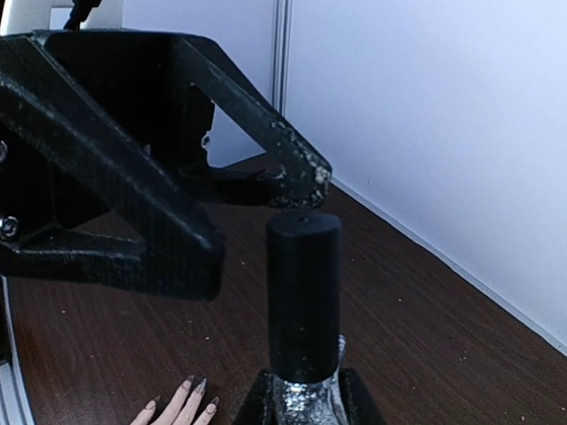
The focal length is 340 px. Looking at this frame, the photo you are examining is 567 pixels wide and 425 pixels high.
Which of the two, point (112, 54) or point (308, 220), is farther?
point (112, 54)

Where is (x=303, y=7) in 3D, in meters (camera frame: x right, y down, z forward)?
(0.041, -0.456, 0.674)

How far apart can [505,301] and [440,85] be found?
408 millimetres

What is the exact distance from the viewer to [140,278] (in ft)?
0.22

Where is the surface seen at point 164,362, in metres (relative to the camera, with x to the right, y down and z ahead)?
(-0.164, 0.206, 0.425)

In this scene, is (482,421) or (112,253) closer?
(112,253)

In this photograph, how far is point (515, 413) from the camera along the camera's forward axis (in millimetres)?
359

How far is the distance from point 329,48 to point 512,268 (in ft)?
1.86

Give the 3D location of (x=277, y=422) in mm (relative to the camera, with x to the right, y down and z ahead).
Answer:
(-2, 47, 67)

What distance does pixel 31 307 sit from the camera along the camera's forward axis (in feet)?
1.51

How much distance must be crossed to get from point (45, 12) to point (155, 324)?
0.47 metres

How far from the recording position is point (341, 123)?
725 mm

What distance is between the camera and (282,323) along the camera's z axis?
0.07 meters

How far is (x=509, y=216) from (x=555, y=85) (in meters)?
0.23

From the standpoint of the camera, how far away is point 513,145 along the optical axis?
0.44 m

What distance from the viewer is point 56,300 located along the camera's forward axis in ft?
1.57

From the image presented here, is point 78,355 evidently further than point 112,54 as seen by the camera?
Yes

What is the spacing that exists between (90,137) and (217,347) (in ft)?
1.47

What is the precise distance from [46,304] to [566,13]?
90.0 cm

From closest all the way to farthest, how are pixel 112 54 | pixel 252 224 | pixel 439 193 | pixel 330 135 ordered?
pixel 112 54
pixel 439 193
pixel 252 224
pixel 330 135

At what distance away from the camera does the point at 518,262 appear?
1.627 ft

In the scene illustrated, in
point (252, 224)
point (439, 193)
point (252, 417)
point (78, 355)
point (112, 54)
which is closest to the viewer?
point (252, 417)

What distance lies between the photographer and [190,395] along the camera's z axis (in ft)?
1.24
